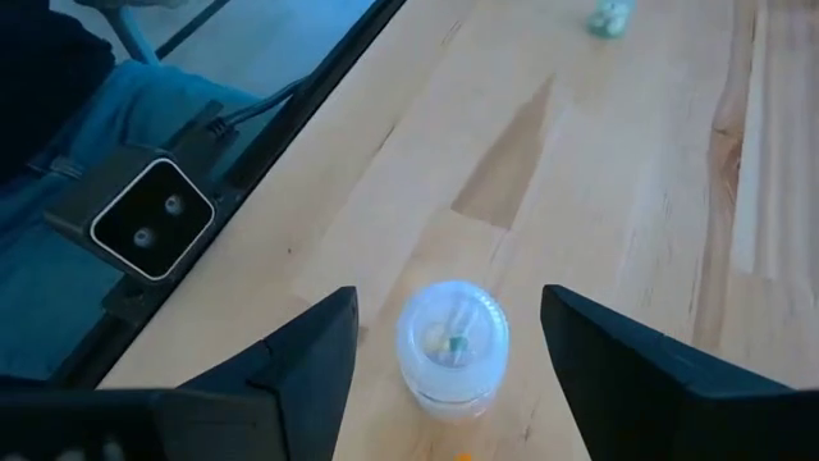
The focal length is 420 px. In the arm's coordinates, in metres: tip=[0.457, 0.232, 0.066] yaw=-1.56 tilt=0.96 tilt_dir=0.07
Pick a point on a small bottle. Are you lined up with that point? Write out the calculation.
Small bottle: at (604, 30)
Going straight down, the gripper lands at: (460, 374)
Error right in the image ≈ 0.103 m
Error up in the image ≈ 0.208 m
Image right, in the arm's axes = (cos(yaw), sin(yaw)) = (cos(-1.56), sin(-1.56)) = (0.011, -1.000)
Image up, in the arm's axes = (-sin(yaw), cos(yaw)) = (1.000, 0.011)
Move = error right · image right + error up · image up = 0.103 · (0.011, -1.000) + 0.208 · (1.000, 0.011) = (0.209, -0.101) m
Goal = tip + move = (0.457, 0.232) + (0.209, -0.101) = (0.666, 0.131) m
Distance to move = √(0.209² + (-0.101)²) = 0.232 m
Lined up (within 0.02 m)? 0.232 ≥ 0.02, so no
